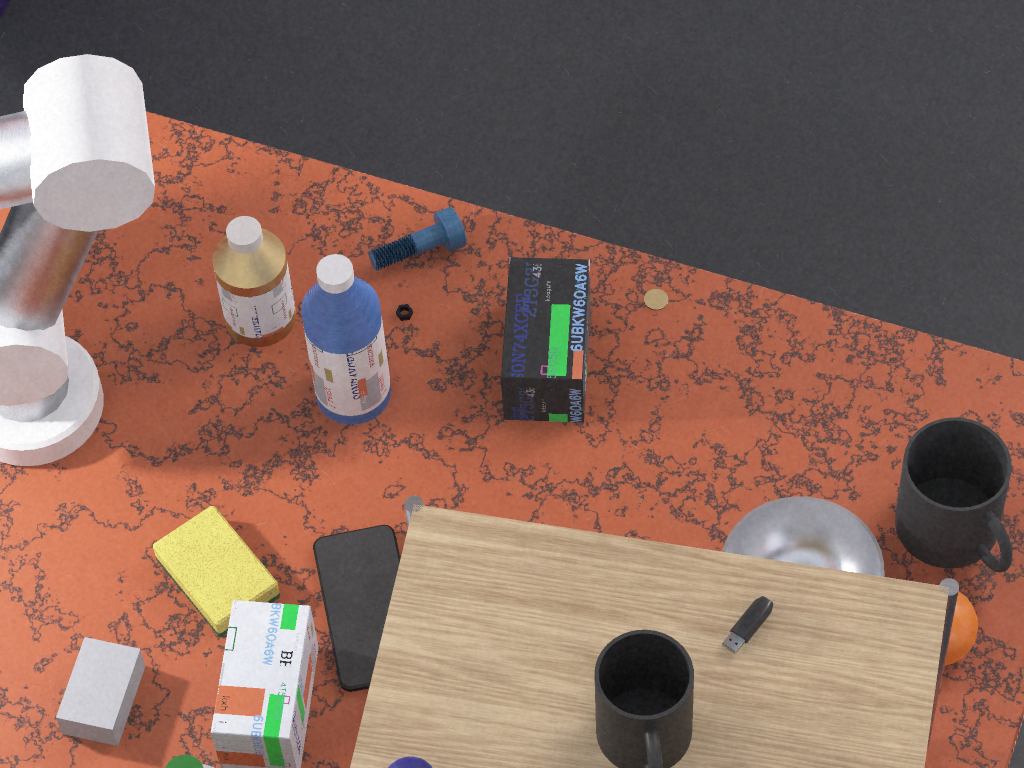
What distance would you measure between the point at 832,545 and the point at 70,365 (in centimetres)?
67.3

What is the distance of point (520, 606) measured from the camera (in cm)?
223.8

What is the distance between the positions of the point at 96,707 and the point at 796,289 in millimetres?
1235

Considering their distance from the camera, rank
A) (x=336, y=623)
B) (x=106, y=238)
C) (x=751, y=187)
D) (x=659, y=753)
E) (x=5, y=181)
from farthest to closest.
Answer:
(x=751, y=187) > (x=106, y=238) > (x=336, y=623) > (x=5, y=181) > (x=659, y=753)

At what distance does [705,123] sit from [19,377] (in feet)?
4.149

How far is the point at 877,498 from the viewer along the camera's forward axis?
2584mm

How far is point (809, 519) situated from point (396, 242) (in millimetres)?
452

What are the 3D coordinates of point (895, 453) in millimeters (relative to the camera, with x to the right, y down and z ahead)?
(327, 59, 2607)

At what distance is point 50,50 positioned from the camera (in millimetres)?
3669

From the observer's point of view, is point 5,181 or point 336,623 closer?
point 5,181

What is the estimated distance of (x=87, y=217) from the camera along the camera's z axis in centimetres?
235.2

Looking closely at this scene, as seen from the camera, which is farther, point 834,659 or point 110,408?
point 110,408

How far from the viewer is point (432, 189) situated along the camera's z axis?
3543mm

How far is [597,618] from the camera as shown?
7.320 feet

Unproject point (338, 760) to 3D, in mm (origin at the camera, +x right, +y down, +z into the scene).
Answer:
(-141, 305, 2476)

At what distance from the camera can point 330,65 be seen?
3.642 meters

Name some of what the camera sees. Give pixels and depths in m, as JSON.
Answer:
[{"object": "phone", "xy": [357, 596], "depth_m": 2.544}, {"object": "bottle", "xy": [254, 284], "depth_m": 2.604}]

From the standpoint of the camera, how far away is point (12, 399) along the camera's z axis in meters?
2.552
